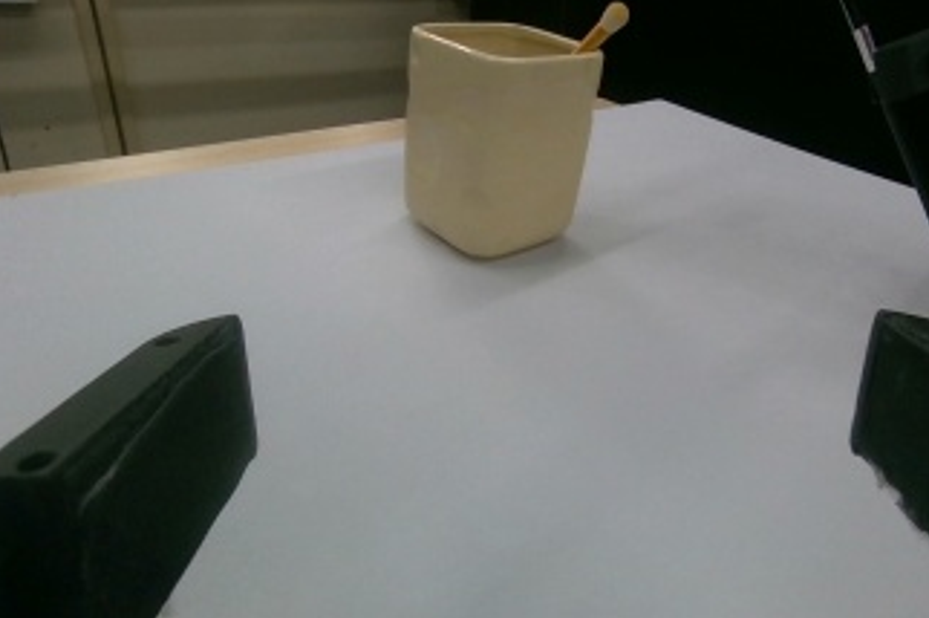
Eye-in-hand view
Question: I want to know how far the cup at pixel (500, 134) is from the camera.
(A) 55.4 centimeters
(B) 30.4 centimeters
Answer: (B)

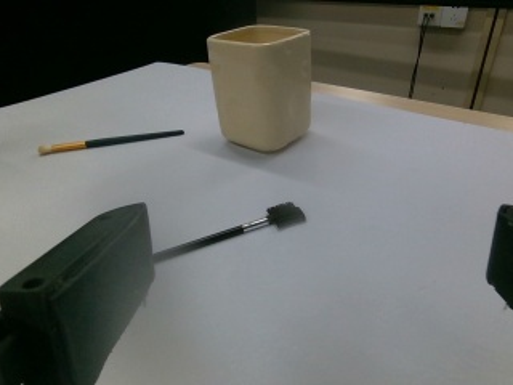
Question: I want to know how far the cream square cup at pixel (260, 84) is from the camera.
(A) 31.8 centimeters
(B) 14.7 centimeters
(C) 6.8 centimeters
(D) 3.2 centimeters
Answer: (A)

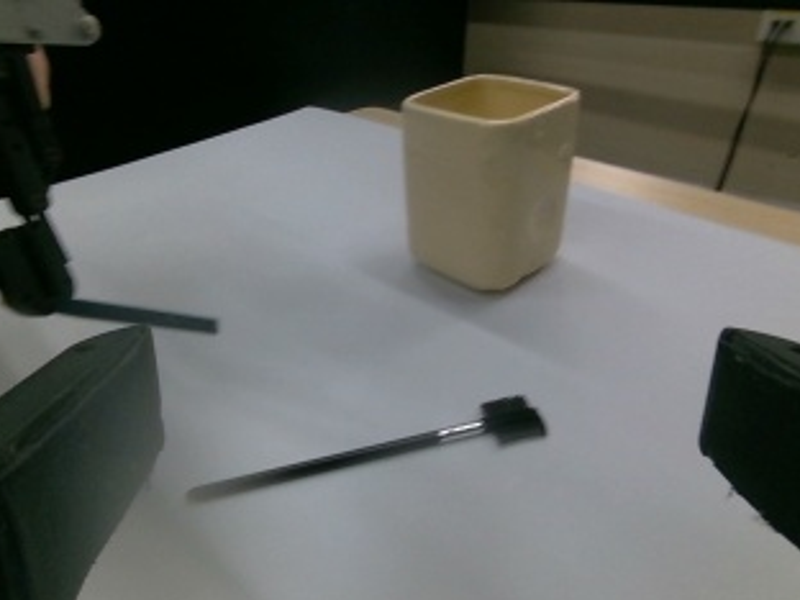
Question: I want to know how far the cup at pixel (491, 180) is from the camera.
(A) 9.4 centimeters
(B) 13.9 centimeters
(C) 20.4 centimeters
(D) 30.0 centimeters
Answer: (D)

